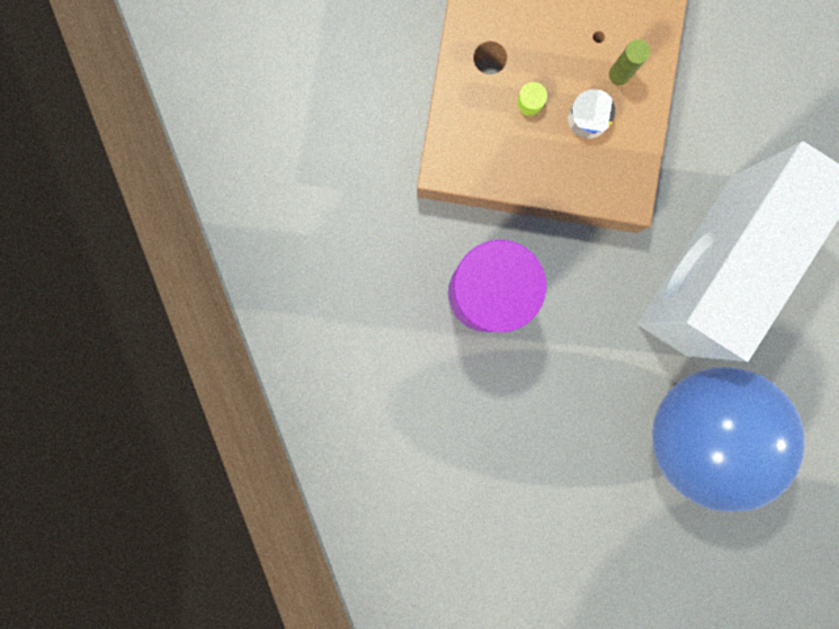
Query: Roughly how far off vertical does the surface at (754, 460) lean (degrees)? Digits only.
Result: 81
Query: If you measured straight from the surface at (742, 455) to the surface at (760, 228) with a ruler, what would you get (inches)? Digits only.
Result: 3
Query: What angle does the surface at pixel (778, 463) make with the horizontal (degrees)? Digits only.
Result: 23
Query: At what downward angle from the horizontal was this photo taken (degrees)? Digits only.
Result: 89
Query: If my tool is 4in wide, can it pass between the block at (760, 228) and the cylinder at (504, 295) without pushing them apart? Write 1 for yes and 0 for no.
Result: 0
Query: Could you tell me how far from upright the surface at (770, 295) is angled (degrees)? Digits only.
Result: 90
